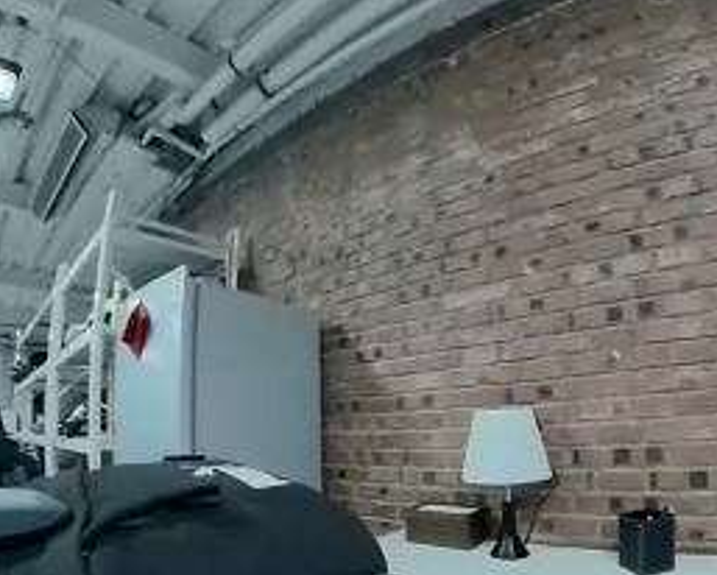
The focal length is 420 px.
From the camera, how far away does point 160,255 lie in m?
1.89

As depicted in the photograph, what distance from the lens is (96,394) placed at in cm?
136.8

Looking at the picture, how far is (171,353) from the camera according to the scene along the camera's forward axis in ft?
3.66

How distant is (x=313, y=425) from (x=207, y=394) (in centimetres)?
43.0

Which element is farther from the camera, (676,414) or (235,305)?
(235,305)

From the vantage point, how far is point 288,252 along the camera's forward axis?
187.2cm

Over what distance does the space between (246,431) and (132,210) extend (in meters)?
2.39

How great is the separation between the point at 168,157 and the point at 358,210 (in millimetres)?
1507

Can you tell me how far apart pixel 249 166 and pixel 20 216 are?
112.75 inches

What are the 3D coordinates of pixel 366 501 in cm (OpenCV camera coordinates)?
(2.5, 71.6, 129.7)

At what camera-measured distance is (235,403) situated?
3.865ft

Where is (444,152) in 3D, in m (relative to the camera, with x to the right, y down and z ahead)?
(0.289, -0.466, 1.427)

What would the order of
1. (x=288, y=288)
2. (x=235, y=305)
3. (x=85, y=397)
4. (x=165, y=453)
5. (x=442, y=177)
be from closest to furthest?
1. (x=165, y=453)
2. (x=235, y=305)
3. (x=442, y=177)
4. (x=288, y=288)
5. (x=85, y=397)

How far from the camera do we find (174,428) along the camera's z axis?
3.433ft

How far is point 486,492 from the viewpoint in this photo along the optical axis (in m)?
1.04

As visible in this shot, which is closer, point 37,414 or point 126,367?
point 126,367

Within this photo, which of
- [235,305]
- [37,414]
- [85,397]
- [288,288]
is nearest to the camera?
[235,305]

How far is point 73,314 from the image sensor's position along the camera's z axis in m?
2.56

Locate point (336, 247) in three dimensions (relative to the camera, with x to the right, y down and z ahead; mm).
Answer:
(-88, -160, 1677)

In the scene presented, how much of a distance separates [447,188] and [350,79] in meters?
0.85

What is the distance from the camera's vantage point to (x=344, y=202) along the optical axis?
1.70 meters

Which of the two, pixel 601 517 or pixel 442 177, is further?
pixel 442 177

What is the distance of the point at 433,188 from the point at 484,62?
0.49 meters
